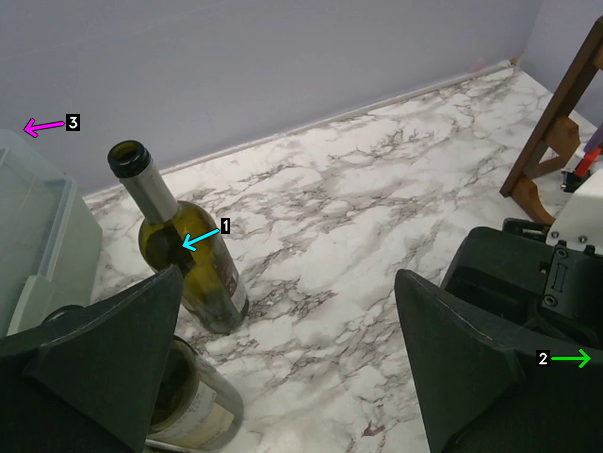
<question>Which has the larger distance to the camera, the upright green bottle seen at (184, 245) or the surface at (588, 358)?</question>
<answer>The upright green bottle seen at (184, 245).</answer>
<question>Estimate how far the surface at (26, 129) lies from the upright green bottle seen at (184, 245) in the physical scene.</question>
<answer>Approx. 15.3in.</answer>
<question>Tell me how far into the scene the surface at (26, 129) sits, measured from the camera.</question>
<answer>Approx. 20.8in.</answer>
